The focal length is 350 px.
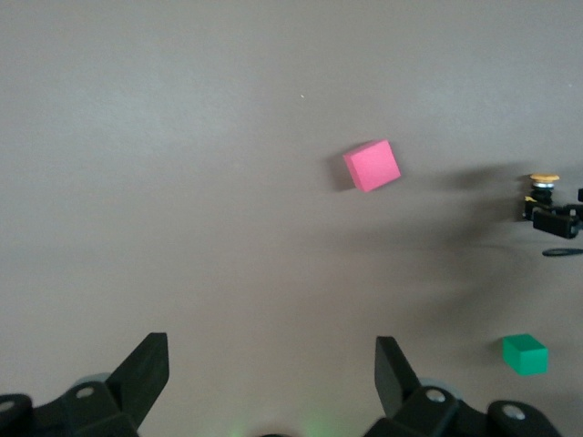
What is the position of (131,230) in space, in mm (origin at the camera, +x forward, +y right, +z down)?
(588, -272, 14)

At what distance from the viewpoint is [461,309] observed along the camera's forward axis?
0.646 m

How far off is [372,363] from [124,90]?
0.633 meters

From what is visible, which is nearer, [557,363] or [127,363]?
[127,363]

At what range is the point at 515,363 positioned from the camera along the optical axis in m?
0.632

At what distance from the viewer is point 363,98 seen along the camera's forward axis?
0.557 meters

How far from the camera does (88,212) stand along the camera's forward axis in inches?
22.78

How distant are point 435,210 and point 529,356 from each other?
31.0 centimetres

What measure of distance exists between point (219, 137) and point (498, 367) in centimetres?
67.0

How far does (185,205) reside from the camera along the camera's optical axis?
1.910 feet

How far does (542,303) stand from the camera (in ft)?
2.136

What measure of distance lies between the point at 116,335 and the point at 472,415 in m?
0.659

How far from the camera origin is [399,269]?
2.044 ft

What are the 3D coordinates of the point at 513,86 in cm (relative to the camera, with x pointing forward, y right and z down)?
(56.3, 35.2, -22.0)

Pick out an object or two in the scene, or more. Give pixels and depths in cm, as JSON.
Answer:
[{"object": "table", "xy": [271, 350], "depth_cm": 64.6}, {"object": "button", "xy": [544, 185], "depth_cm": 57.0}]

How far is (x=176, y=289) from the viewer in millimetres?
614

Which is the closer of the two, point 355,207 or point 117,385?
point 117,385

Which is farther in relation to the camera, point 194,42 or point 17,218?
point 17,218
